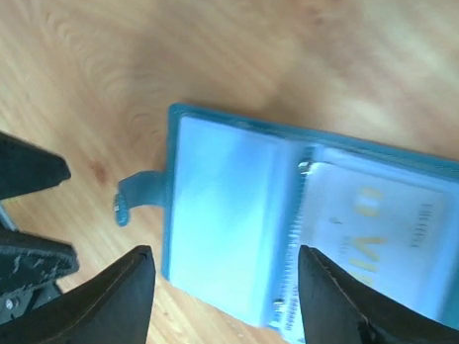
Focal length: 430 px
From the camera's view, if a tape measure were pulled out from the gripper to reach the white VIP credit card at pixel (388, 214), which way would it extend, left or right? right
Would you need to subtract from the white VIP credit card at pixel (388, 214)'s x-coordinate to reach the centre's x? yes
